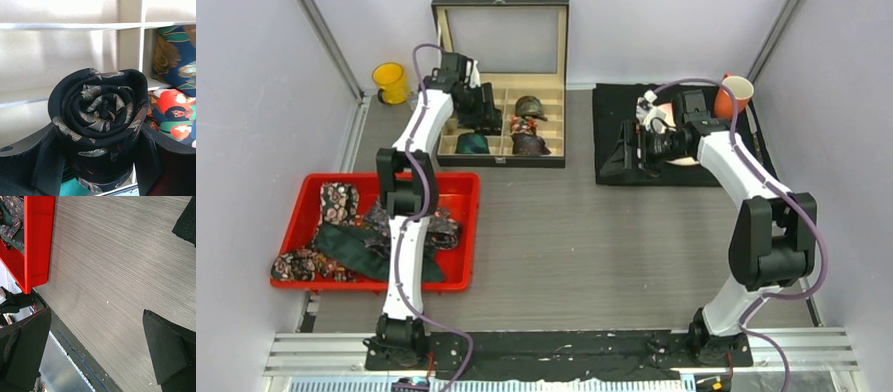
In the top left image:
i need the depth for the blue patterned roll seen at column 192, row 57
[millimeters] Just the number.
141
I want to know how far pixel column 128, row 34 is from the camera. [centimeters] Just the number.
15.7
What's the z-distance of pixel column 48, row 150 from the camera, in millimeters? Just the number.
89
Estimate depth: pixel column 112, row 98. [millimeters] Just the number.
106
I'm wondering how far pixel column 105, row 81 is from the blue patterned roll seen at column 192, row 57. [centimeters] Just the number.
8.8
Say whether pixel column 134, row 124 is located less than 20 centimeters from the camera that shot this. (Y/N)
Y
